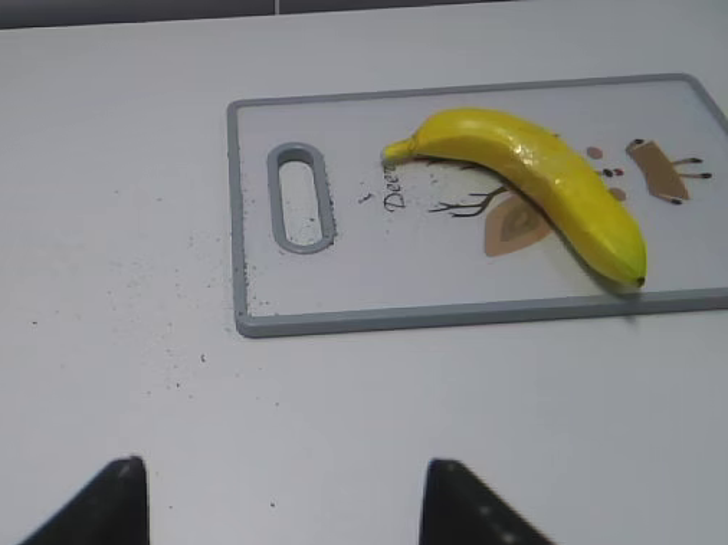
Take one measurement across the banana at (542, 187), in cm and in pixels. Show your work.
True size ≈ 16.6 cm
Opposite edges: (422, 124), (644, 241)
Size in the image = √((644 - 422)² + (241 - 124)²) = 251 px
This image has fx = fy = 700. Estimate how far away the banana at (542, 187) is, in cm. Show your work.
Distance = focal length × true size / size in the image = 700 × 16.6 / 251 = 46.3 cm
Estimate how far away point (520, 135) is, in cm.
46.6
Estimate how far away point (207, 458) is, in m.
0.38
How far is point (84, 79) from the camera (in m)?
0.61
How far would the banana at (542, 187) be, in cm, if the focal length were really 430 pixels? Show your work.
Distance = focal length × true size / size in the image = 430 × 16.6 / 251 = 28.4 cm
